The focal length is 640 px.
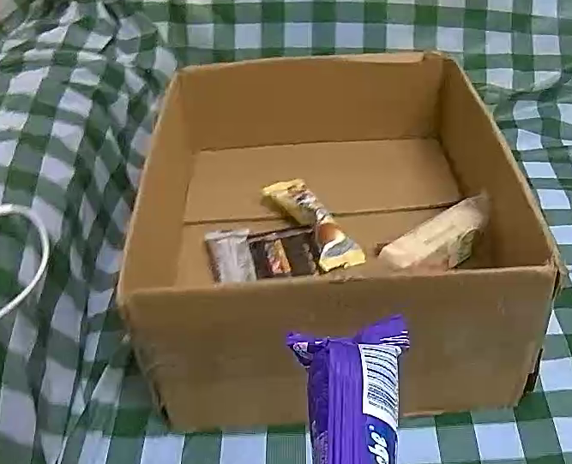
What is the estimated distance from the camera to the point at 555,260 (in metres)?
0.371

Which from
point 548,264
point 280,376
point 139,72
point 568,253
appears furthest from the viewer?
point 139,72

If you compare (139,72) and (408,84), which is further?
(139,72)

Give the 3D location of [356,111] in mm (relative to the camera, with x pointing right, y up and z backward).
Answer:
(72, 129, -667)

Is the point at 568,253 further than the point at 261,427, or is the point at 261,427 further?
the point at 568,253

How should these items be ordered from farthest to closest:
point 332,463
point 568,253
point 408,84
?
point 408,84, point 568,253, point 332,463

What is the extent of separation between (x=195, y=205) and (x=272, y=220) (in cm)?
8.0

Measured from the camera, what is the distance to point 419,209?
1.921ft

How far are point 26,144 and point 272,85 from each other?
0.255 metres

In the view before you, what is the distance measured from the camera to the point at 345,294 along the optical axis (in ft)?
1.228

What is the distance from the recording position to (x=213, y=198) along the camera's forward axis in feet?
2.041

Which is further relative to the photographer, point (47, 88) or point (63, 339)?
point (47, 88)

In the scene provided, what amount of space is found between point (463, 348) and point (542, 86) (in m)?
0.443

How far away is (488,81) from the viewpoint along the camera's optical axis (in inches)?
28.27

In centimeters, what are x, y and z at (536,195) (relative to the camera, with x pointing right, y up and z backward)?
(26.0, 4.5, -63.6)

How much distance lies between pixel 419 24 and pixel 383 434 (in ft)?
2.241

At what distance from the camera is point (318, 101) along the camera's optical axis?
66.0cm

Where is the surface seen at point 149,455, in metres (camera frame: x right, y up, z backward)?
(-0.101, -0.156, -0.430)

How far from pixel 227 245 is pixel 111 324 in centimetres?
12.3

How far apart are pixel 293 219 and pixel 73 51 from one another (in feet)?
1.052

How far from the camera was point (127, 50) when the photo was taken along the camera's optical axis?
2.367 feet

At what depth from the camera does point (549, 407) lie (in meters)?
0.432

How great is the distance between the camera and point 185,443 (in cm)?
43.6
